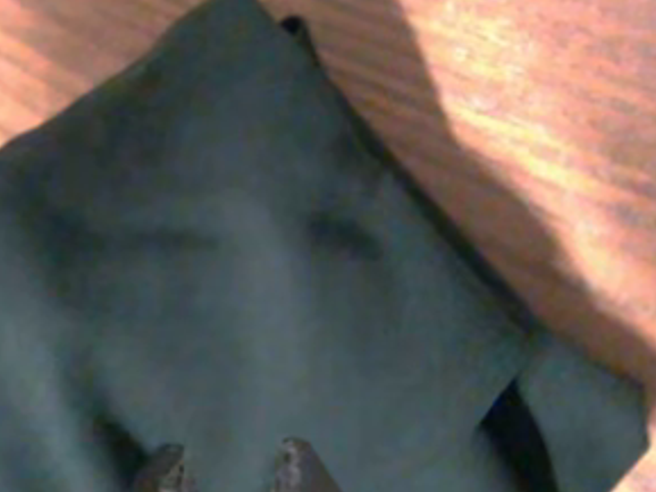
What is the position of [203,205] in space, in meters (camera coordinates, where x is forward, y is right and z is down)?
(0.195, -0.034, -0.011)

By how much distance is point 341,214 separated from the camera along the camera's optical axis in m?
0.20

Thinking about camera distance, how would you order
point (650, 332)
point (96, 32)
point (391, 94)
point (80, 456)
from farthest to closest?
1. point (96, 32)
2. point (391, 94)
3. point (650, 332)
4. point (80, 456)

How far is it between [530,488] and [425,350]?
0.159 ft

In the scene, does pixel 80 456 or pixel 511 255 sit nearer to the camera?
pixel 80 456

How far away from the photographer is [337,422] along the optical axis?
0.19m

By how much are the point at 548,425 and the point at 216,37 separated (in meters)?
0.14

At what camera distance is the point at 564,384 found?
202 millimetres

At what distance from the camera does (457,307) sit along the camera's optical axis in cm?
19.2

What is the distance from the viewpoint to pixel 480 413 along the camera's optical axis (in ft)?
0.61

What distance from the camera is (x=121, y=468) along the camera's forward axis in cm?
19.0

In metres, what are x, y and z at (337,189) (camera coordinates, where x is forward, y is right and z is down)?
(0.197, 0.002, -0.015)

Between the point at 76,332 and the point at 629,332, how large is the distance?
15.1 cm

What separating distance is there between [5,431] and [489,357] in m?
0.13

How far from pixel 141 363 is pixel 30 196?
5.6cm

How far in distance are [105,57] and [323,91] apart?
0.10 metres

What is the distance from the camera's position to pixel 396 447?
0.616 feet

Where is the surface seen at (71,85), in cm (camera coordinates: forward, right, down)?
(26.3, -9.5, -6.0)

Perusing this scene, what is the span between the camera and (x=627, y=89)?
0.22m

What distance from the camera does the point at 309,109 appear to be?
0.20m

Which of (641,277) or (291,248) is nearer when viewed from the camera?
(291,248)

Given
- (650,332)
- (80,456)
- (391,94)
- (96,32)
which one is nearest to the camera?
(80,456)
